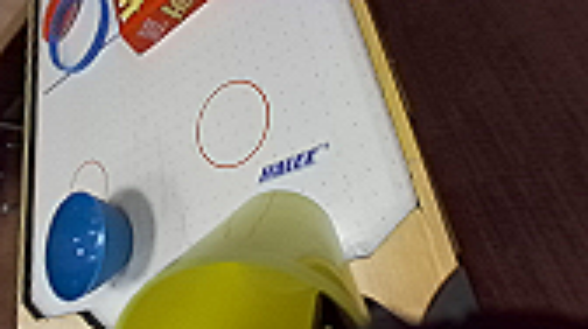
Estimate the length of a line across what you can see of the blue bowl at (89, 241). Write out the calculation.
Real size ≈ 14.9 cm
Endpoints: (89, 194), (89, 292)
Apparent size = 292 - 194 = 98 px
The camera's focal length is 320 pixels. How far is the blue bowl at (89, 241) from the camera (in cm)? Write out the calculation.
Distance from the camera = focal length · real size / apparent size = 320 · 14.9 / 98 = 48.7 cm
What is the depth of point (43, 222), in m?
0.638
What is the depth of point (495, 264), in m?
0.881
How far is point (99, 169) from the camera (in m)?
0.568
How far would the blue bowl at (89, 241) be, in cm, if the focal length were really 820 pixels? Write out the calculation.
Distance from the camera = focal length · real size / apparent size = 820 · 14.9 / 98 = 124.7 cm
